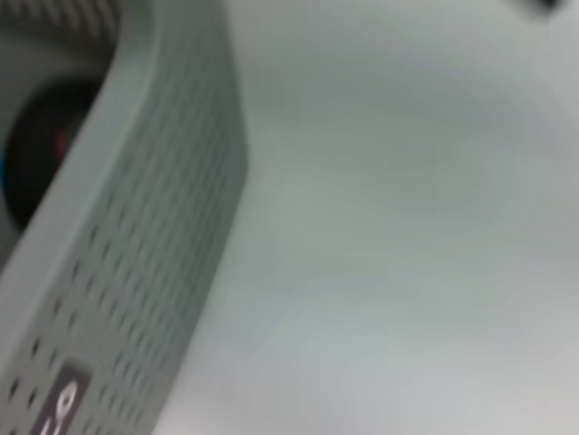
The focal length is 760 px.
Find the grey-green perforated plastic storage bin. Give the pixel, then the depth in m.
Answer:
(144, 231), 0.217 m

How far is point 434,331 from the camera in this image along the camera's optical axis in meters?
0.304

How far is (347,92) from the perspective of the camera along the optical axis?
357mm

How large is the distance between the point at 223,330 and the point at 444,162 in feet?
0.398

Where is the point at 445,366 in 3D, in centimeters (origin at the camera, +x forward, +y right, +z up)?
(29.8, 6.1, -5.8)

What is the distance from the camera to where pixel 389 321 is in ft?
1.007

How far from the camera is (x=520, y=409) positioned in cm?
28.9

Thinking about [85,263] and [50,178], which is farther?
[50,178]

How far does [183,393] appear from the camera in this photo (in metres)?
0.299

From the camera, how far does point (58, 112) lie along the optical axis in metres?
0.273

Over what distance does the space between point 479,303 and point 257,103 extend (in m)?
0.136

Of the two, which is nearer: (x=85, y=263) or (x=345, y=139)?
(x=85, y=263)

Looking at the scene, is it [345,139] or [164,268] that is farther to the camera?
[345,139]

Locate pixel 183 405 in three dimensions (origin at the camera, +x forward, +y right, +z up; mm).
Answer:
(297, -41, -73)

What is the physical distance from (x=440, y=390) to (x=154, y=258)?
0.129m

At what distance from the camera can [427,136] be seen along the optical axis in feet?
1.127

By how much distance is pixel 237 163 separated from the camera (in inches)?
11.79
